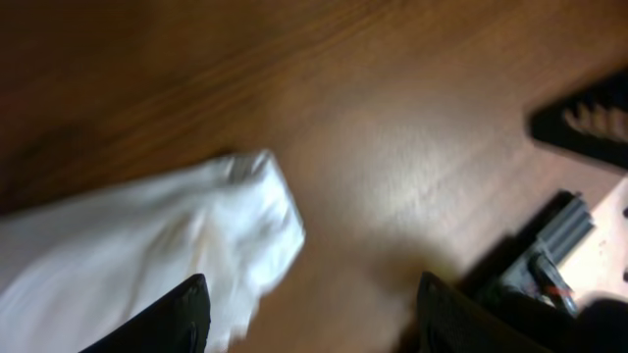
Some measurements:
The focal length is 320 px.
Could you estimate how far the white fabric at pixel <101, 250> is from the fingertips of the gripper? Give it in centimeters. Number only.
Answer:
21.7
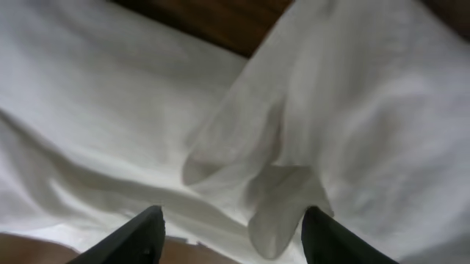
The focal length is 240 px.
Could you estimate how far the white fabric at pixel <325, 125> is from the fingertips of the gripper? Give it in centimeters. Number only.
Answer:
5.9
